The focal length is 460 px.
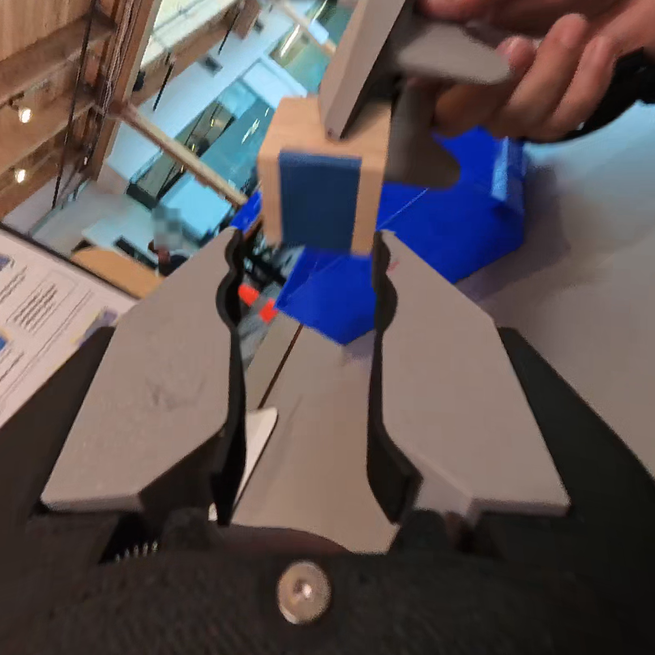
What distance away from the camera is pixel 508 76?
0.153 meters

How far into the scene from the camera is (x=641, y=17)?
7.71 inches

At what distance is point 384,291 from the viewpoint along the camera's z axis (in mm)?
108

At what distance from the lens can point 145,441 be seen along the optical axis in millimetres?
72

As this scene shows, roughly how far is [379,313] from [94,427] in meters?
0.062

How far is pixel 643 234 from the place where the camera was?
0.306 meters

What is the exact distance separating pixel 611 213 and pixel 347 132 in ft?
0.946

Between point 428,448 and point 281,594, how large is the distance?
30mm

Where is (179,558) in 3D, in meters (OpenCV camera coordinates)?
(-0.017, 0.026, 0.056)

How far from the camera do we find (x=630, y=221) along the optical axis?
1.054 feet

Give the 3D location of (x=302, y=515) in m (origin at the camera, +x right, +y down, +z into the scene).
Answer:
(-0.024, 0.164, 0.435)

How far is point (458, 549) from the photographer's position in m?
0.072

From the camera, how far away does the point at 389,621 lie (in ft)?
0.171

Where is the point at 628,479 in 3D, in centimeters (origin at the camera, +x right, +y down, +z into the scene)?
(4.3, 2.1, 7.1)

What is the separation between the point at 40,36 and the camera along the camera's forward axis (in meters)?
4.222
